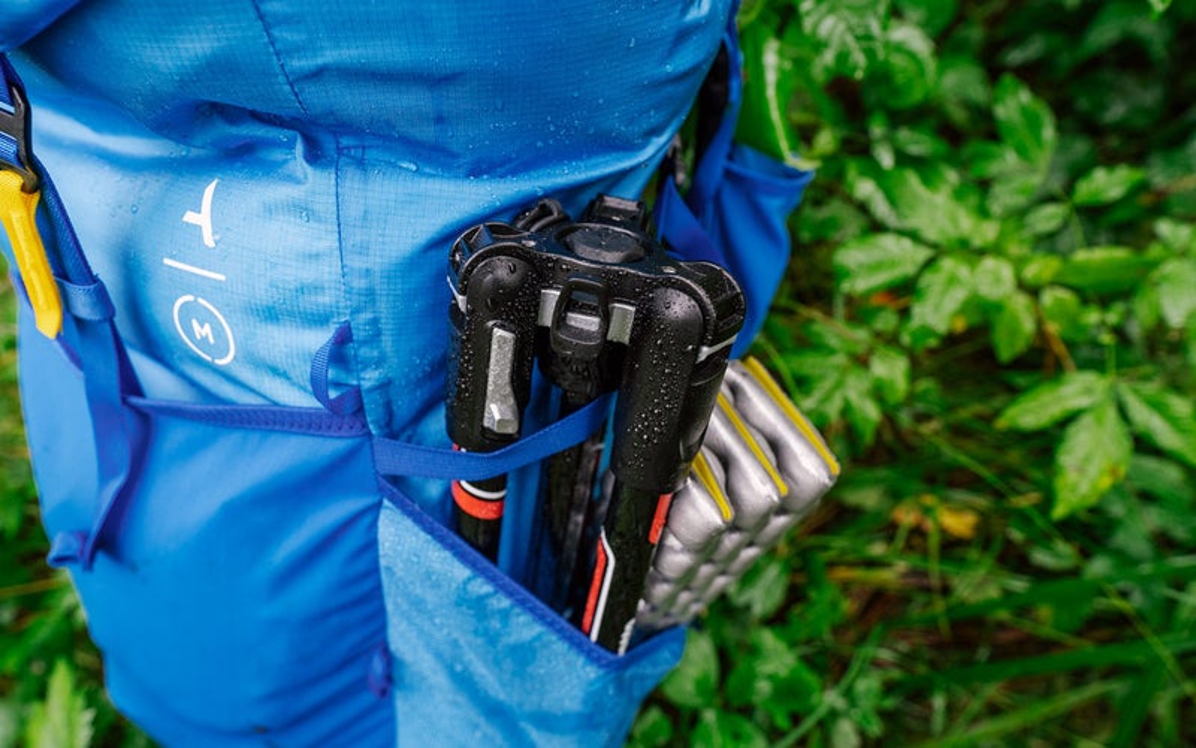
the serrated leaf at (1054, 401) z distance from camera: 85.8 cm.
the blue webbing strap at (491, 461)/the green leaf at (766, 94) closer to camera: The blue webbing strap.
the serrated leaf at (1054, 401) width estimate: 3.2 cm.
object length the green leaf at (766, 94): 9.2 cm.
the green leaf at (766, 94) est. width: 3.4 cm.
true length of the serrated leaf at (1054, 401): 9.5 cm.
